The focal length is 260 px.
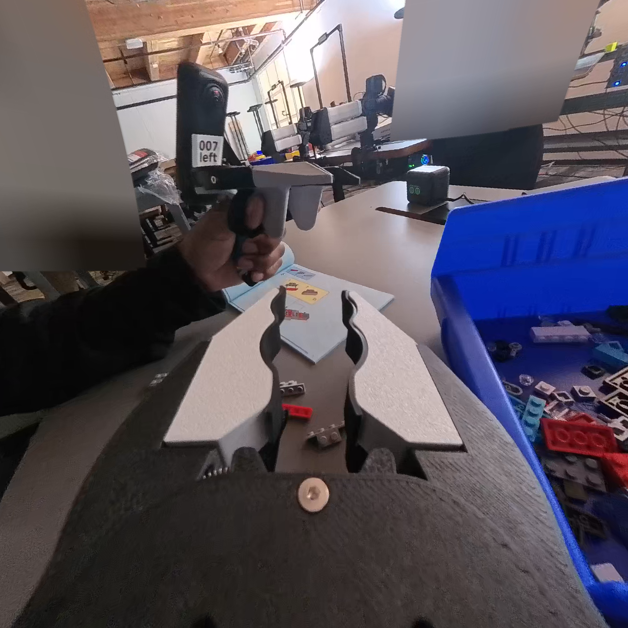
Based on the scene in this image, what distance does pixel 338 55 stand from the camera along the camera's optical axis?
3.796m

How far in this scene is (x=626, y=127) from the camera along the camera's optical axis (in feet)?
6.578

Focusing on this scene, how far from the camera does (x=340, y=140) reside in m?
1.922

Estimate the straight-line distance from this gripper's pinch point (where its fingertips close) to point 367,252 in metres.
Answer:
0.286

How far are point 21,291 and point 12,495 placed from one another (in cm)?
461.7

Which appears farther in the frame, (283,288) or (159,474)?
(283,288)

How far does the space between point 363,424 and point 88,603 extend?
0.188 ft

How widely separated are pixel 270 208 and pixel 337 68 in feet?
16.838

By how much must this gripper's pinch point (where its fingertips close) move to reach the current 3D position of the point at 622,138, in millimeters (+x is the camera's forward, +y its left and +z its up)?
(1813, -2306, 1292)

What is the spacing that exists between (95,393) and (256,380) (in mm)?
323

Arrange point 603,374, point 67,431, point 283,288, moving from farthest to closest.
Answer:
point 67,431 > point 603,374 > point 283,288

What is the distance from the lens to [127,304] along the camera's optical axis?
297 millimetres

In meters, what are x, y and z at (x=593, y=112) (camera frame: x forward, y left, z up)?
(2.167, -2.302, 1.661)

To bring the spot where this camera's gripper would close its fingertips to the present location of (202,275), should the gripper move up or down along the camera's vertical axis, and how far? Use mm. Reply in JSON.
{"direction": "up", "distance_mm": 29}

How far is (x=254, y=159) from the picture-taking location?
10.986ft

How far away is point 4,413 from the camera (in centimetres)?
28.0

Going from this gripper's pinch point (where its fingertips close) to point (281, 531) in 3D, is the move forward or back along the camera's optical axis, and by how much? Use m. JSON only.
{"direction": "back", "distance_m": 0.107}

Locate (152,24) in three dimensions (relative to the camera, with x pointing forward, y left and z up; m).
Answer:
(3.928, 2.411, 4.318)

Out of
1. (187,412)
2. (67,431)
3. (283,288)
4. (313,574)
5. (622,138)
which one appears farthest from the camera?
(622,138)

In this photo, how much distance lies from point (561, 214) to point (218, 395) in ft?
0.833

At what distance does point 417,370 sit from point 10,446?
39.0 cm

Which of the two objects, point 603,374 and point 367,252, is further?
point 367,252

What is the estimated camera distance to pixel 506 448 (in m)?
0.063

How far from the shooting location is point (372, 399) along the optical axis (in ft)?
0.243

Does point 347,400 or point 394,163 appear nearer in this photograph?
point 347,400

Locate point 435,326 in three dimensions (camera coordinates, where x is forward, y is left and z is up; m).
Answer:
(0.252, -0.116, -0.012)

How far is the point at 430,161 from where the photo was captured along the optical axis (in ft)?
3.975
